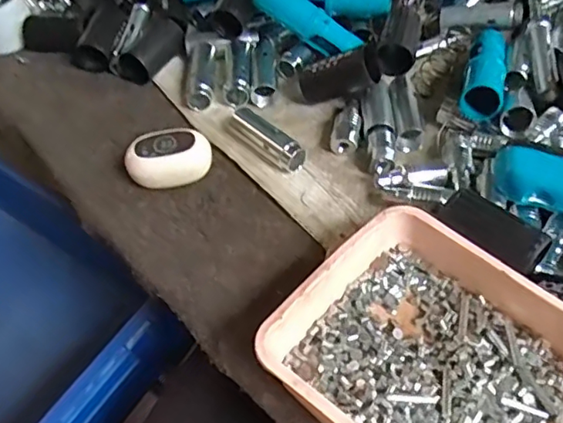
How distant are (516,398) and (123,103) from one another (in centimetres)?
41.0

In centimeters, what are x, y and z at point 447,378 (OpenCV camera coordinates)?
(9.4, 9.5, 31.3)

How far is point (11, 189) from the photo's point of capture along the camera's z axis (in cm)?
80.2

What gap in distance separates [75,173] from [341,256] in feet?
0.804

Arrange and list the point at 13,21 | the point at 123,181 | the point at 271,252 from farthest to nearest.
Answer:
the point at 13,21
the point at 123,181
the point at 271,252

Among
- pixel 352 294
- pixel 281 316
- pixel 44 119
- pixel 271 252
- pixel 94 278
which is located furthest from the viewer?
pixel 94 278

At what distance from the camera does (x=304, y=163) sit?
44.5 cm

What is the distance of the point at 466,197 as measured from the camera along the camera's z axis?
34.6 cm

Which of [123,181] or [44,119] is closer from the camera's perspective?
[123,181]

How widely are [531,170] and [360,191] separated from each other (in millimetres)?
121

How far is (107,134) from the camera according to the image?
48.5cm

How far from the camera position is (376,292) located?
1.171ft

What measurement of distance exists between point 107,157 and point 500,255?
0.316 m

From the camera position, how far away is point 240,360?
0.350 m

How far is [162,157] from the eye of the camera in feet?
1.385

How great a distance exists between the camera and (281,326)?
12.40 inches

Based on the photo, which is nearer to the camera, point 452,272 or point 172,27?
point 452,272

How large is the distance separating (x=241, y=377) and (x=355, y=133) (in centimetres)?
21.5

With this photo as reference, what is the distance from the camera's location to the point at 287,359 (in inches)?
13.17

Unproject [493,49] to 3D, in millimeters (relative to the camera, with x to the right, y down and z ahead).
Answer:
(187, -143, 487)

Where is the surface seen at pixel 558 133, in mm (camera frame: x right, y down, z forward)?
(220, -62, 436)

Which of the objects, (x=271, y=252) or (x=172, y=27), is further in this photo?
(x=172, y=27)

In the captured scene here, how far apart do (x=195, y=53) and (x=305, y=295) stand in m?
0.303
